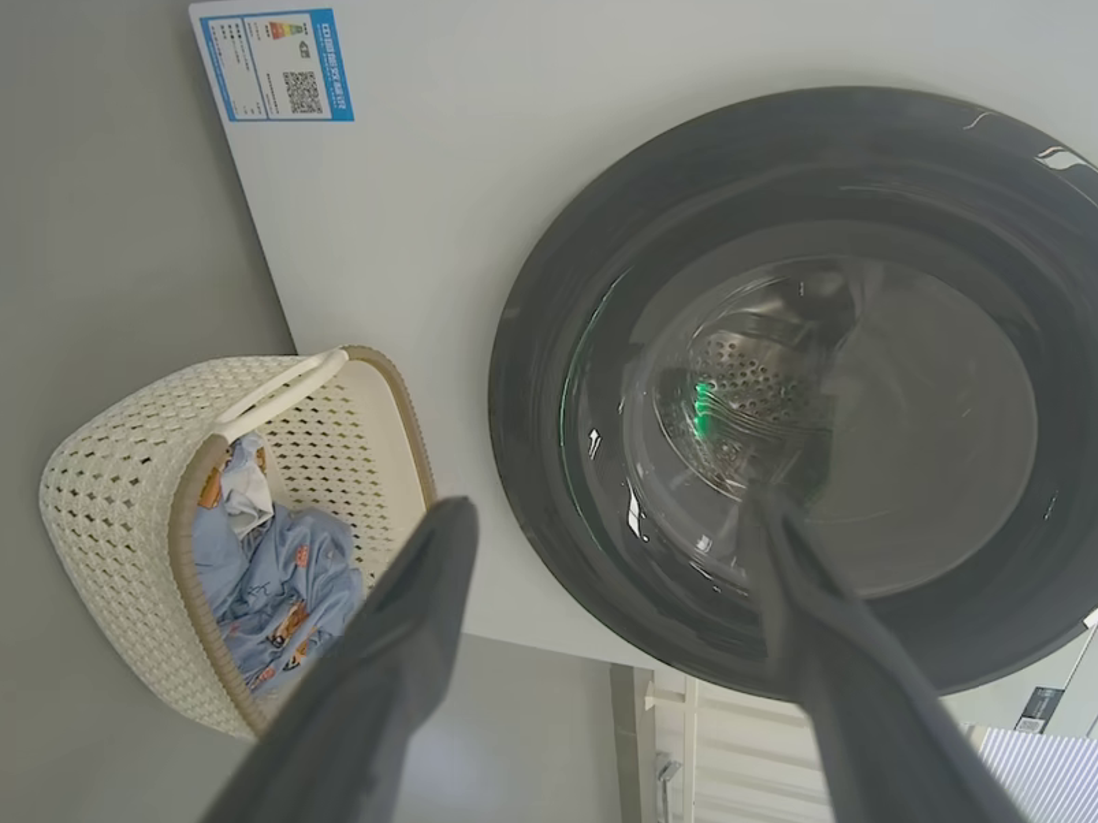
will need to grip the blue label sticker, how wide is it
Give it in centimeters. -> 6.6 centimeters
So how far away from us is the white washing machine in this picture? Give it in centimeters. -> 39.2 centimeters
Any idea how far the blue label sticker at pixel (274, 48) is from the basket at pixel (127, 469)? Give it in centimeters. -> 27.3 centimeters
